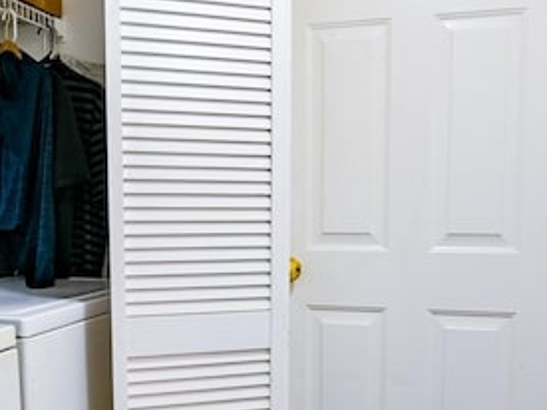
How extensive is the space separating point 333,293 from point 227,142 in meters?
0.69

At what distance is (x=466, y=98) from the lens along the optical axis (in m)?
1.85

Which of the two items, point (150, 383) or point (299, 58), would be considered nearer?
point (150, 383)

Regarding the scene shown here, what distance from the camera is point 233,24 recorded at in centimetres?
150

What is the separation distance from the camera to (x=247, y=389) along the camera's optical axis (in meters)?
1.49

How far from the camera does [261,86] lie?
1.51m

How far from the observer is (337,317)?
1.94 metres

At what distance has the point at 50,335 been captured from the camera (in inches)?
52.9

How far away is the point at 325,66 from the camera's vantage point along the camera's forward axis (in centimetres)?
196

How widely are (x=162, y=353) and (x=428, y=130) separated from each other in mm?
1016

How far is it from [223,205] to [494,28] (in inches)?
38.0

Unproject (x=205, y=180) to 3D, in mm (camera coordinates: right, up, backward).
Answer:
(-157, 53, -1463)

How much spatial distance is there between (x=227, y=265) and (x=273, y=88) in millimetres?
432

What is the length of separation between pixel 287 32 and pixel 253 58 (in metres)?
0.10

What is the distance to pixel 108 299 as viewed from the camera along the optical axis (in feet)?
5.14

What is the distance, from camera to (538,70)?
1800 millimetres

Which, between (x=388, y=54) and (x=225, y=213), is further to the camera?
(x=388, y=54)

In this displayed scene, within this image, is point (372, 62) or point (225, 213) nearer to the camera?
point (225, 213)

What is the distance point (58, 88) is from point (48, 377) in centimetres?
83

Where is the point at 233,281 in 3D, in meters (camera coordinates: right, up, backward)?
(-0.10, -0.19, -1.48)

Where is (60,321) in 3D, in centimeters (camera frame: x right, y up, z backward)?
(-48, -26, -138)
